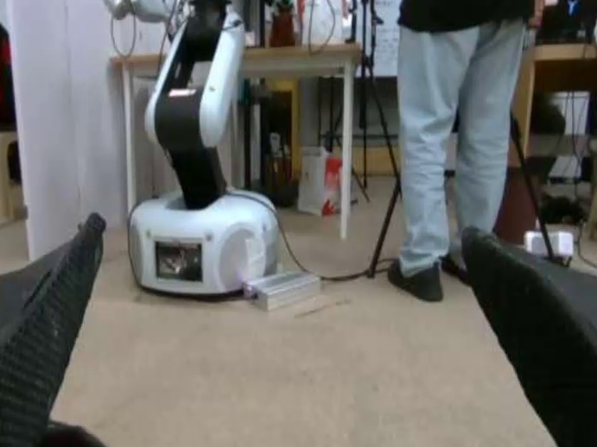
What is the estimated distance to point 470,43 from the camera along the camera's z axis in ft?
4.520

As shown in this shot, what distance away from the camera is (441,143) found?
1.449m

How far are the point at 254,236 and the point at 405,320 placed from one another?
0.524 m

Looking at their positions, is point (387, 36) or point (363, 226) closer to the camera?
point (363, 226)

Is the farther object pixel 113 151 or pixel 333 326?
pixel 113 151

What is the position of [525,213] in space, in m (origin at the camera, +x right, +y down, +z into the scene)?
(1.007, -0.030, 2.007)

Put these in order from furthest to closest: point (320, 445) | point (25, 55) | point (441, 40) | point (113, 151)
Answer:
point (113, 151) → point (25, 55) → point (441, 40) → point (320, 445)

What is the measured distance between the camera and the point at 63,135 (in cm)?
206.6

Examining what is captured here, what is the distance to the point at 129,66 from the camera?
2202 millimetres

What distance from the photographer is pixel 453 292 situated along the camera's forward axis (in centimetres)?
152.6

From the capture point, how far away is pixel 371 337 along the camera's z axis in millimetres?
1203

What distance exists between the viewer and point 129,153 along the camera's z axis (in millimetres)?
2328

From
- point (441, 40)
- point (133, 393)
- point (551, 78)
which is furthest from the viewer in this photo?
point (551, 78)

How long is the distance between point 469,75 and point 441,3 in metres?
0.224

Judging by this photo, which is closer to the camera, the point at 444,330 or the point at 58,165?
the point at 444,330

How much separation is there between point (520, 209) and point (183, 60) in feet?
5.075

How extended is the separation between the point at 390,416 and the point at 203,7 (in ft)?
4.208

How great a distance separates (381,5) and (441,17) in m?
3.093

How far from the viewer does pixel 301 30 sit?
2249mm

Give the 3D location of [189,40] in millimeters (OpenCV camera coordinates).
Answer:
(-401, -501, 1532)

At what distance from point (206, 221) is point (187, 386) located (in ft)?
1.682

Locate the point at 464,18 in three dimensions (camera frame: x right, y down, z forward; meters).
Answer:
(0.491, -0.460, 1.345)

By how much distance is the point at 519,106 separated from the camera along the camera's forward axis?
7.948 feet
